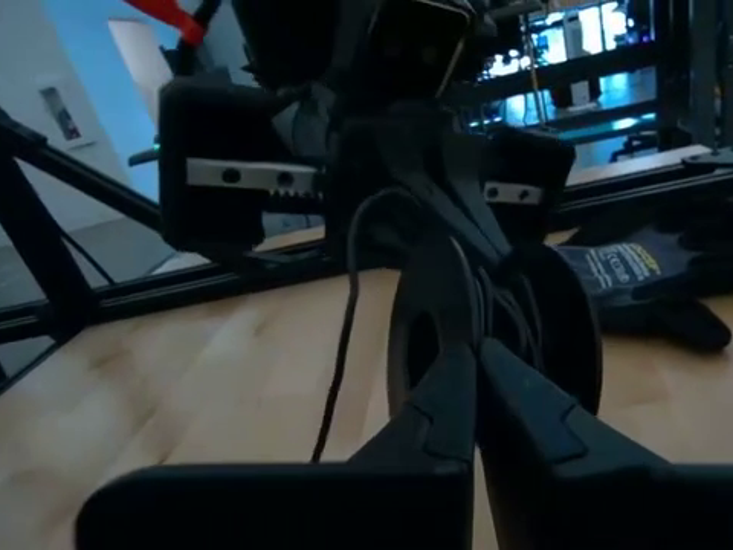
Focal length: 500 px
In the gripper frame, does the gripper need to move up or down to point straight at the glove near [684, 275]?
down
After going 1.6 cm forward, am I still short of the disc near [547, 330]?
Yes
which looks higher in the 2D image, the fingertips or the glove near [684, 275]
The glove near [684, 275]
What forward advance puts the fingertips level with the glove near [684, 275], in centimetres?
20.7
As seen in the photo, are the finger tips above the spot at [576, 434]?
Yes
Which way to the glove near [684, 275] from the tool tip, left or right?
right
